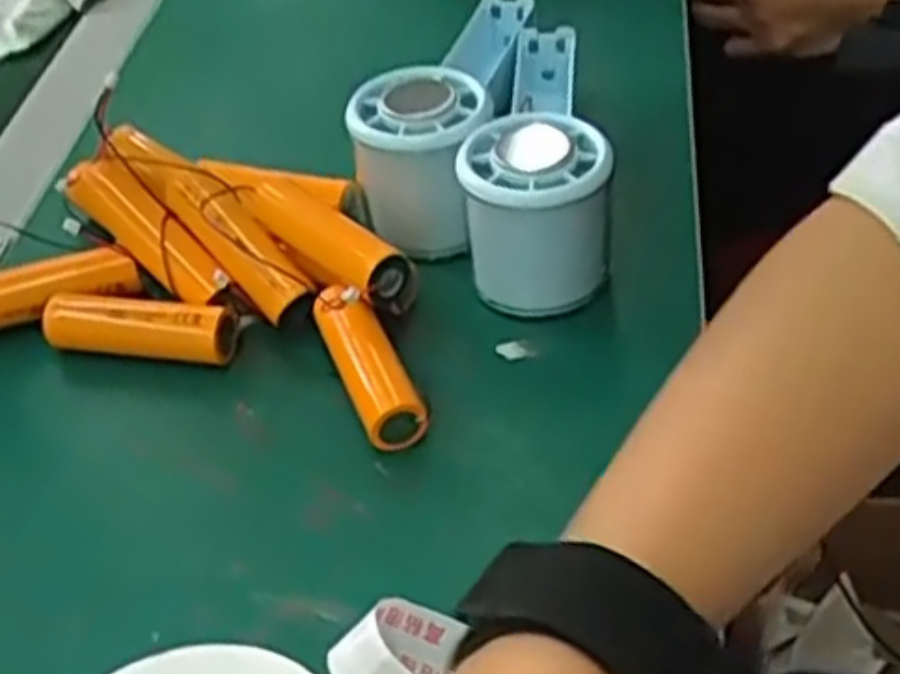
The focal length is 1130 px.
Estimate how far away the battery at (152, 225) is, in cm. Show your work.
Edge pixels: (77, 165), (215, 301)
Real size ~ 7.6 cm
Apparent size = sqrt((215 - 77)**2 + (301 - 165)**2) = 194 px
Distance = focal length * real size / apparent size = 1130 * 7.6 / 194 = 44.3 cm
